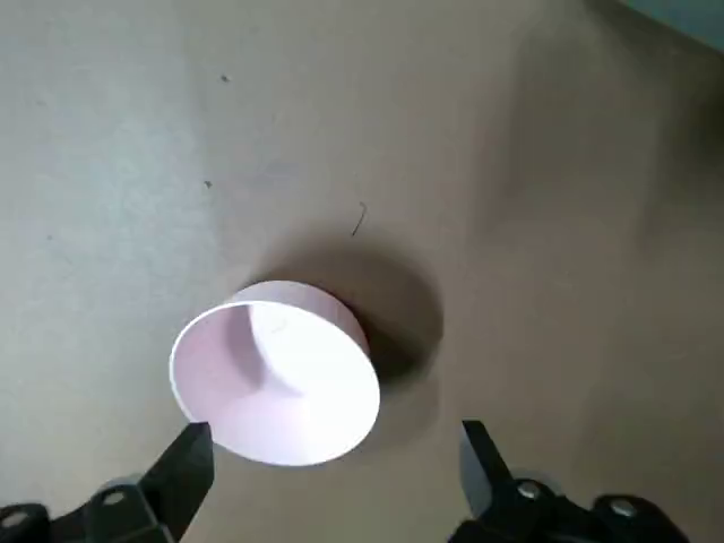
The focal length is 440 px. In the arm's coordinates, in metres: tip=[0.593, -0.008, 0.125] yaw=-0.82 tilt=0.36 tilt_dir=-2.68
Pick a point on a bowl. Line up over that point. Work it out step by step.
Bowl: at (274, 375)
Where the gripper would land: (370, 278)
Error right in the picture: about -0.068 m
Error up in the picture: about -0.079 m
Picture right, in the arm's axes = (cos(yaw), sin(yaw)) = (cos(-0.82), sin(-0.82)) = (0.682, -0.731)
Picture up, in the arm's axes = (-sin(yaw), cos(yaw)) = (0.731, 0.682)
Move = error right * picture right + error up * picture up = -0.068 * (0.682, -0.731) + (-0.079) * (0.731, 0.682) = (-0.104, -0.004) m
Target = tip + move = (0.593, -0.008) + (-0.104, -0.004) = (0.489, -0.012) m
Length of the move = sqrt((-0.104)^2 + (-0.004)^2) = 0.104 m
Lined up already (within 0.02 m)? 0.104 >= 0.02, so no
